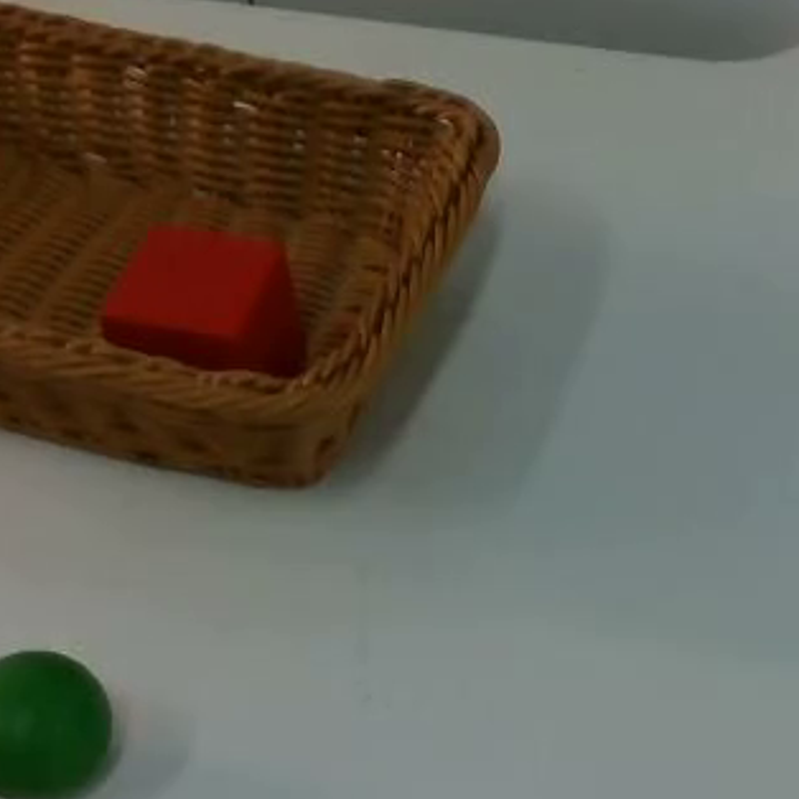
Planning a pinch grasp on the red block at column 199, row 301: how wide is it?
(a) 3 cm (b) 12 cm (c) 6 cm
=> c
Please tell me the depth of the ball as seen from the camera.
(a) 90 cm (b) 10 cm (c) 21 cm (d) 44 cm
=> d
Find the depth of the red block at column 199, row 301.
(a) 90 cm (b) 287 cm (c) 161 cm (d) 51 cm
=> d
